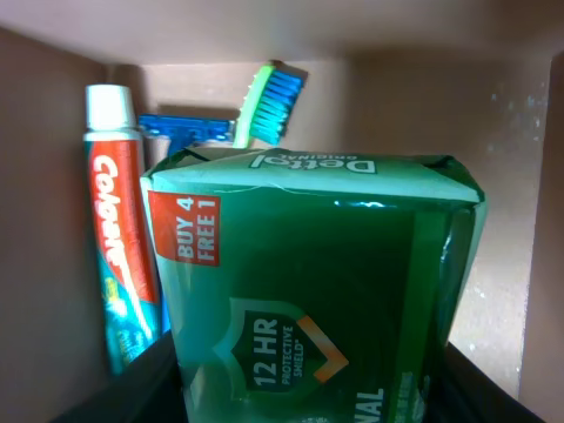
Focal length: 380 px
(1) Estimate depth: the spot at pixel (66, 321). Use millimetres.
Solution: It's roughly 164 mm from the lens.
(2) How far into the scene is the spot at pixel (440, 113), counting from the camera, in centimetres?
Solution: 14.7 cm.
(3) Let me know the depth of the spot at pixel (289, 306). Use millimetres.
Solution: It's roughly 61 mm from the lens.
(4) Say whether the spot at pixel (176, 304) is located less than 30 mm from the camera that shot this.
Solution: no
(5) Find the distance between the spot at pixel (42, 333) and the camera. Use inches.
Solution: Roughly 6.0 in.
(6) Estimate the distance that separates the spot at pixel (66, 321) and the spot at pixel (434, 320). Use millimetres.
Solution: Roughly 157 mm in a straight line.
